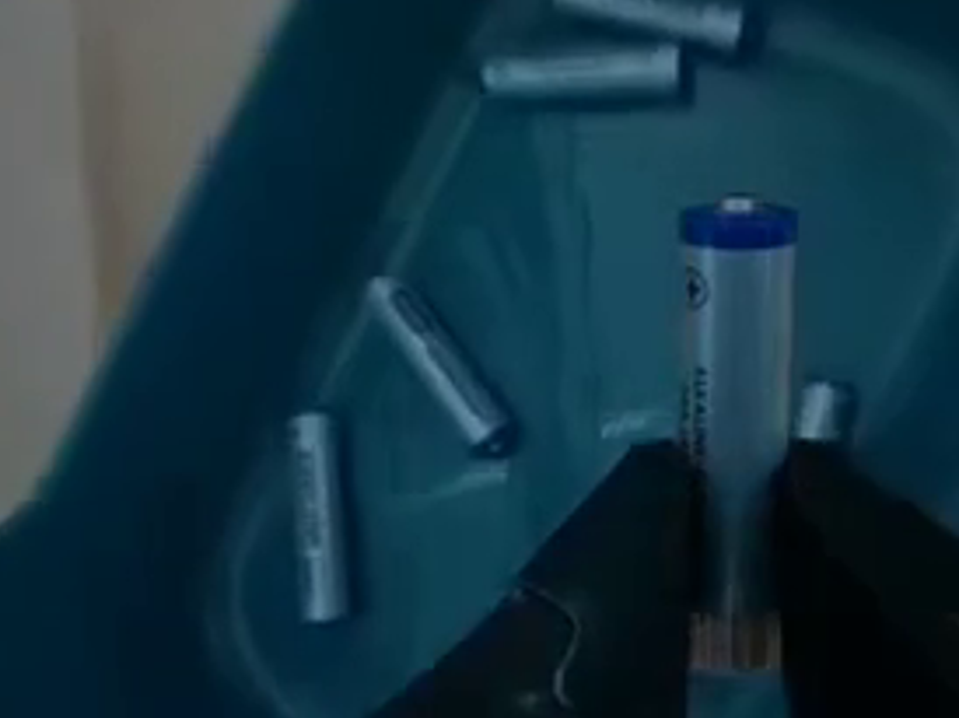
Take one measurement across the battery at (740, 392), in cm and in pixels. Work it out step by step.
Physical span ≈ 4.3 cm
Edge pixels: (740, 197), (740, 674)
Span in the image = 674 - 197 = 477 px
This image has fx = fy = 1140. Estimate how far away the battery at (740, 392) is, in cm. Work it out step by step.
Distance = focal length × physical span / span in the image = 1140 × 4.3 / 477 = 10.3 cm
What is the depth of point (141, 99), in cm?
27.5
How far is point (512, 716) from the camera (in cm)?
5.9
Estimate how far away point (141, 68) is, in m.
0.276
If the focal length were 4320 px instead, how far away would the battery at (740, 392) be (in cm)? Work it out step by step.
Distance = focal length × physical span / span in the image = 4320 × 4.3 / 477 = 38.9 cm
